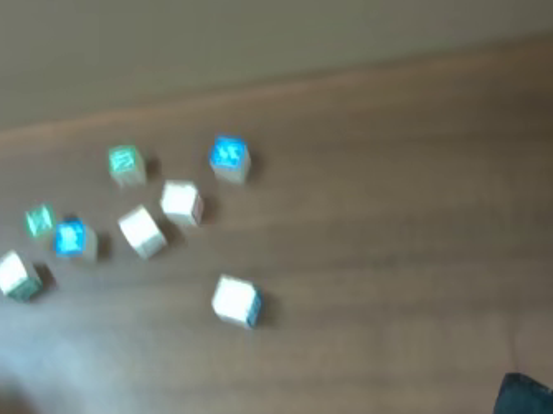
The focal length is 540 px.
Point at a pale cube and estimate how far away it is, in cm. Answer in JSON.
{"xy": [144, 236], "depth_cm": 52.0}
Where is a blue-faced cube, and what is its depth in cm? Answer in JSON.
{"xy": [231, 162], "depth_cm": 53.9}
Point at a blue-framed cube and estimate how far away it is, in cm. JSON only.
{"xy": [73, 236], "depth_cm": 53.5}
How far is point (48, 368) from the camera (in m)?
0.51
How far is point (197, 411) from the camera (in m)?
0.46
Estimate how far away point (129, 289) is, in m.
0.53
